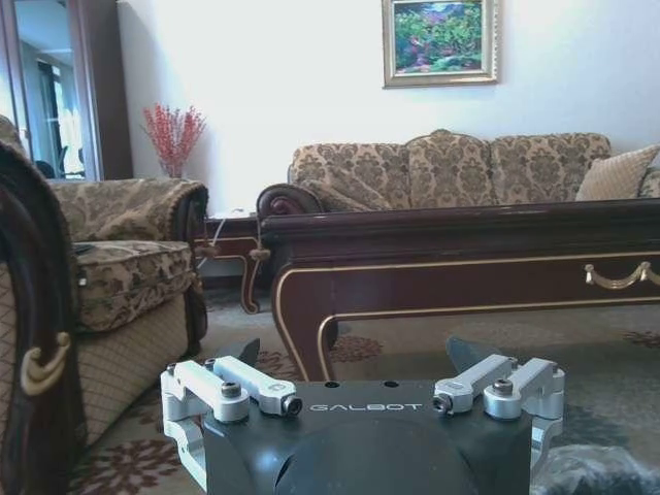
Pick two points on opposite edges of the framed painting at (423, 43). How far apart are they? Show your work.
Physical span: about 77.1 cm
Edge pixels: (384, 43), (497, 43)
Apparent span = 497 - 384 = 113 px
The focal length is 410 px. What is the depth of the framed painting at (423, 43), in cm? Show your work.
Depth = focal length * physical span / apparent span = 410 * 77.1 / 113 = 279.7 cm
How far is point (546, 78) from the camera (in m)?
2.780
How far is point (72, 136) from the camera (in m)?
2.491
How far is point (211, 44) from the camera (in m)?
2.755
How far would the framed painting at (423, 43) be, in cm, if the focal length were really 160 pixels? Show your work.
Depth = focal length * physical span / apparent span = 160 * 77.1 / 113 = 109.2 cm
